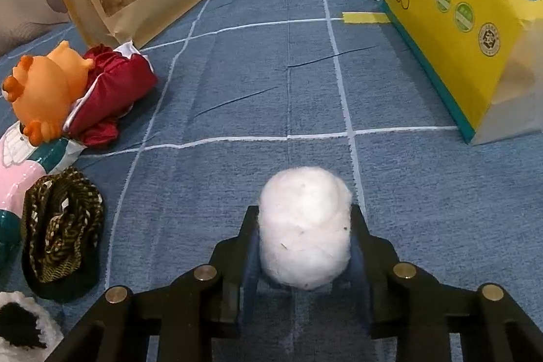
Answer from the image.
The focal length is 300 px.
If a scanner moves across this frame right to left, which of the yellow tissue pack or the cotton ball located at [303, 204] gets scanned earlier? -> the yellow tissue pack
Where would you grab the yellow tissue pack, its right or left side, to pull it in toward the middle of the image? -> left
